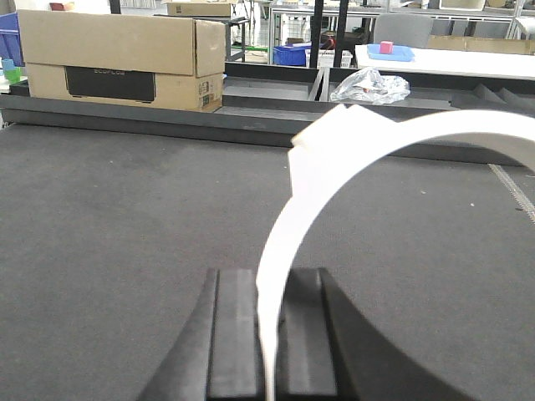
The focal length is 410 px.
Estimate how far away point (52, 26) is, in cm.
101.5
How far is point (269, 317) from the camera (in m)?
0.094
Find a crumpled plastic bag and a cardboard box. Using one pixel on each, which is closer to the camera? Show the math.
Crumpled plastic bag: at (372, 83), depth: about 169.4 cm
Cardboard box: at (118, 54), depth: about 102.7 cm
Compare the depths: 102.7 < 169.4
Closer: cardboard box
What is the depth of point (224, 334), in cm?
8.8
